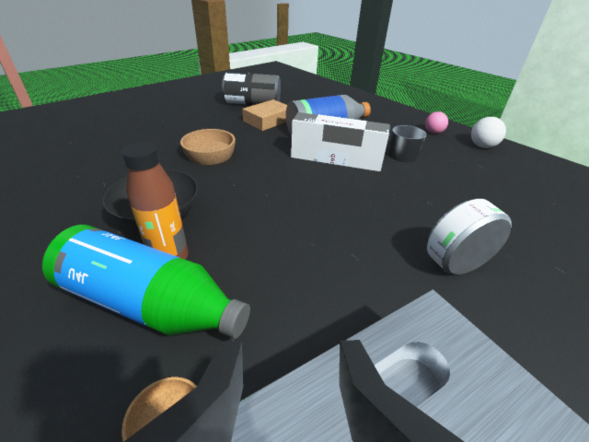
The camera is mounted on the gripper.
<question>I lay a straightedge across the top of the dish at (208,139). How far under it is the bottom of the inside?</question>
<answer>0.020 m</answer>
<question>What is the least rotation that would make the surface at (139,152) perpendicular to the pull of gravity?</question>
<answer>1°</answer>
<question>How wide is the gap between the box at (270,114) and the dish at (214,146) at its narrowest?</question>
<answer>0.086 m</answer>
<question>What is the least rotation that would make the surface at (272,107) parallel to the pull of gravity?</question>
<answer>90°</answer>
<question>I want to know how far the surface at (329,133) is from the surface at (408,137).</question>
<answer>0.165 m</answer>
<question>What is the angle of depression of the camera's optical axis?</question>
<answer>39°</answer>
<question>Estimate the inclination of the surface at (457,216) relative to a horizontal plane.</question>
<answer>37°</answer>
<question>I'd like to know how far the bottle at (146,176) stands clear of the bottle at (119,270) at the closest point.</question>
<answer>0.009 m</answer>
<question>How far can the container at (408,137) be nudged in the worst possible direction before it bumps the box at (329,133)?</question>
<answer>0.022 m</answer>
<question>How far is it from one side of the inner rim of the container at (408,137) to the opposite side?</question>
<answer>0.054 m</answer>
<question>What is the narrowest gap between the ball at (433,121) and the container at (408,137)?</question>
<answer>0.089 m</answer>
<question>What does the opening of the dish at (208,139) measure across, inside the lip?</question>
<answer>0.083 m</answer>
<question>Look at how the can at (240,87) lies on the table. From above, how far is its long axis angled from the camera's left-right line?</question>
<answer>6°</answer>
